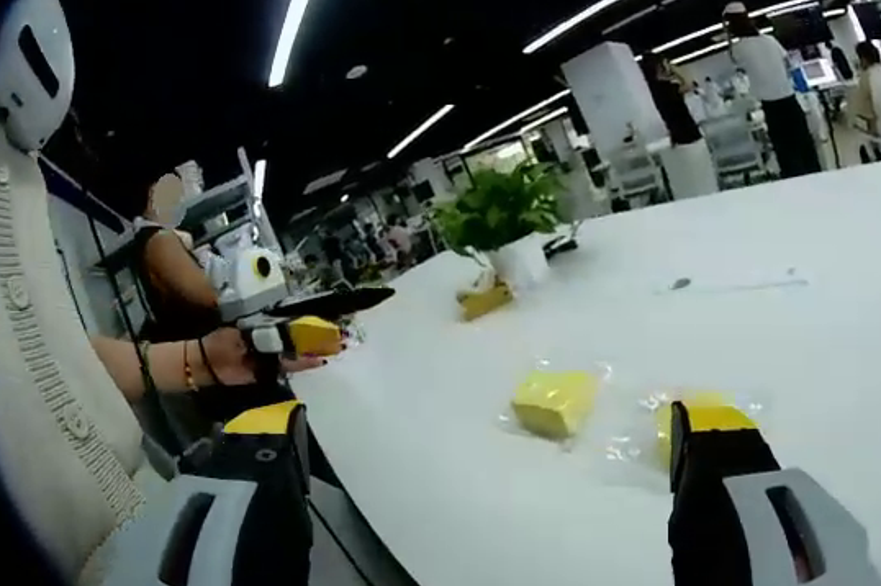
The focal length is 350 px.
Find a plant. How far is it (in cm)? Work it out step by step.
Location: (503, 208)
Opposite edges: (438, 226), (561, 185)
Size in pixels = √((561 - 438)² + (226 - 185)²) = 130 px
Actual size ≈ 34.3 cm
Depth = focal length · actual size / size in pixels = 350 · 34.3 / 130 = 92.3 cm
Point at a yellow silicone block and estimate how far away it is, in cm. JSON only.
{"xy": [554, 401], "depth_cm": 36.9}
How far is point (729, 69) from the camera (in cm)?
421.1
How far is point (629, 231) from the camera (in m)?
0.979
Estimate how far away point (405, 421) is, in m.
0.517
